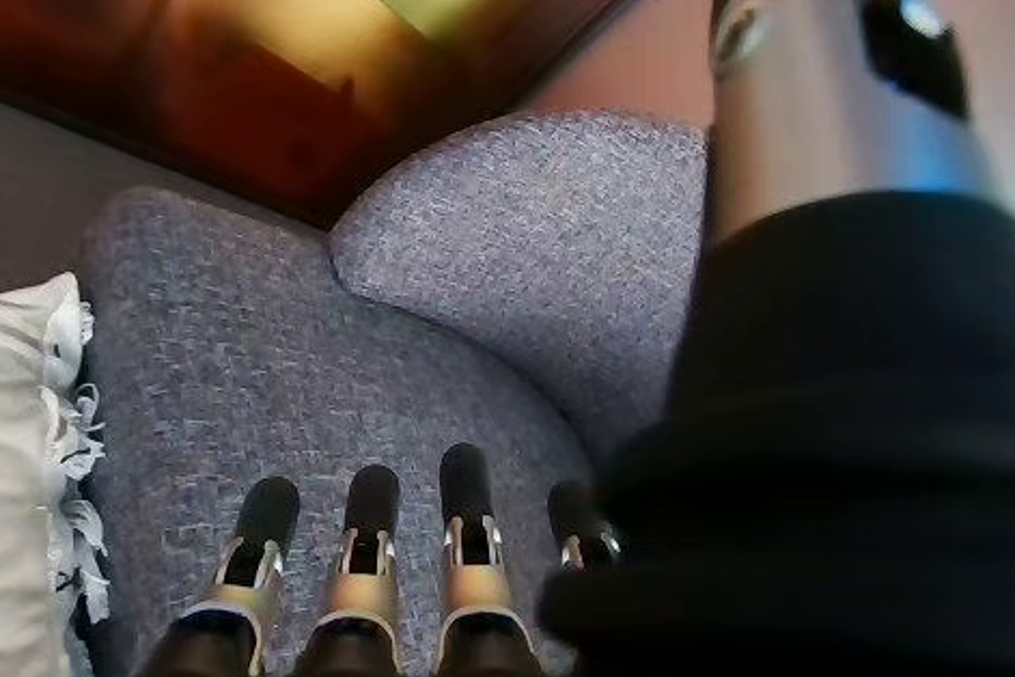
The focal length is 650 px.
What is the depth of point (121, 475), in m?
0.40
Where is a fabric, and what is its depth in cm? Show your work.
Pixel: (541, 236)
Endpoints: (482, 344), (634, 117)
Size in pixels = √((634 − 482)² + (344 − 117)²) = 273 px
Actual size ≈ 27.8 cm
Distance = focal length × actual size ÷ size in pixels = 650 × 27.8 ÷ 273 = 66.2 cm
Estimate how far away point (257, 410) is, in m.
0.43
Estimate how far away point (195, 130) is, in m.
1.06
